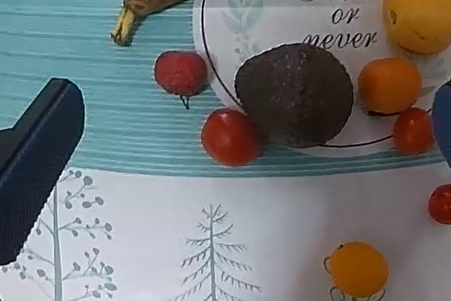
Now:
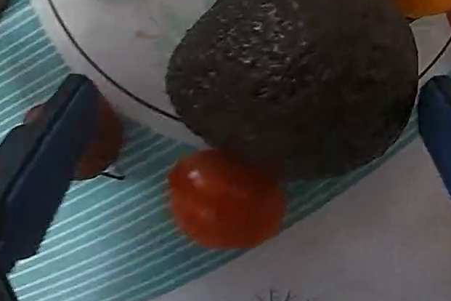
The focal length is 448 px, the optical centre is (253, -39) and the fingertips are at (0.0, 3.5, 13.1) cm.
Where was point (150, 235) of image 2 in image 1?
[185, 142]
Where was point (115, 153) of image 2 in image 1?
[191, 96]
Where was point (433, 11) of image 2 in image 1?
[377, 110]
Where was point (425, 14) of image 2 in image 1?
[374, 108]
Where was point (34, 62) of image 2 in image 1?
[177, 35]
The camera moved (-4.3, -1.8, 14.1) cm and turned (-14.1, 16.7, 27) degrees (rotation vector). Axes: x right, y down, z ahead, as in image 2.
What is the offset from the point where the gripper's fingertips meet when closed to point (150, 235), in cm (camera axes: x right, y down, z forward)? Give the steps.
In image 1: (185, 142)
Lens distortion: too large to triangulate
Estimated depth: about 13.2 cm
Right of the camera: about -3.6 cm
Down from the camera: about 9.6 cm
From the fingertips = (right, down, depth) - fingertips = (-3.6, 9.6, 13.2) - (0.0, 3.5, 13.1) = (-3.6, 6.1, 0.1) cm
Between the fingers? no
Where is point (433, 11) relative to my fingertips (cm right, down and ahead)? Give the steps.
In image 1: (377, 110)
Lens distortion: noticeable, but triangulation still works here
Without the rotation = (377, 110) rotated by (14.1, -16.7, -27) degrees = (270, -43)
Disparity in x = 270 - 433 = -163 px
Pixels from centre = 270 - 253 = 17 px
Depth = (focal length * move right - pixels from centre * move ahead) / disparity = (448 * (-4.3) - 17 * 14.1) / (-163) = (-1926.4 - 239.7) / (-163) = -2166.1 / (-163) = 13.3 cm
Right of the camera: about 5.7 cm
Down from the camera: about 1.6 cm
From the fingertips = (right, down, depth) - fingertips = (5.7, 1.6, 13.3) - (0.0, 3.5, 13.1) = (5.7, -1.9, 0.2) cm
Between the fingers? no
